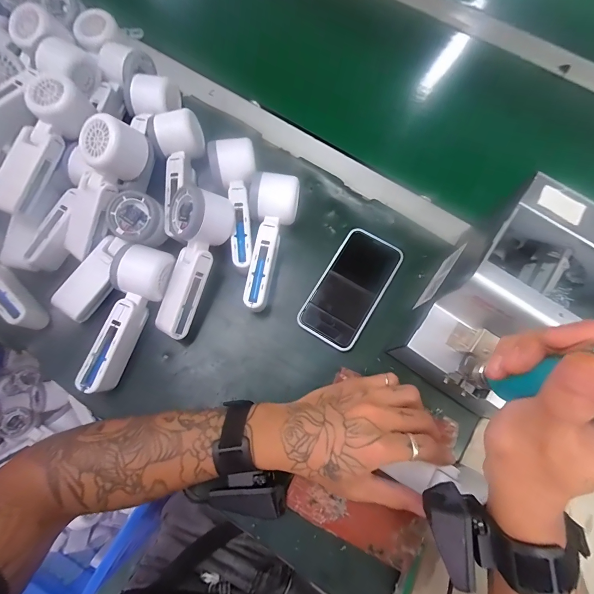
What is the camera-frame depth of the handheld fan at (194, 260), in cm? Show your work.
Edge pixels: (213, 192), (160, 330)
Actual size across the line of sight: about 16.7 cm
Size in the image = sqrt((213 - 160)^2 + (330 - 192)^2) = 148 px
Focal length: about 330 px
Distance from the camera = focal length * actual size / size in the image = 330 * 16.7 / 148 = 37.2 cm
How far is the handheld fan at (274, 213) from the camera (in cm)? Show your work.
Edge pixels: (268, 172), (259, 312)
Actual size across the line of sight: about 17.0 cm
Size in the image = sqrt((268 - 259)^2 + (312 - 172)^2) = 140 px
Distance from the camera = focal length * actual size / size in the image = 330 * 17.0 / 140 = 40.1 cm
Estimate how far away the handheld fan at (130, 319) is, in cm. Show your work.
Edge pixels: (147, 246), (99, 392)
Actual size across the line of sight: about 17.4 cm
Size in the image = sqrt((147 - 99)^2 + (392 - 246)^2) = 154 px
Distance from the camera = focal length * actual size / size in the image = 330 * 17.4 / 154 = 37.3 cm
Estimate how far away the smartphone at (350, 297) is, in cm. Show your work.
Edge pixels: (380, 239), (320, 339)
Actual size across the line of sight: about 14.3 cm
Size in the image = sqrt((380 - 320)^2 + (339 - 239)^2) = 117 px
Distance from the camera = focal length * actual size / size in the image = 330 * 14.3 / 117 = 40.3 cm
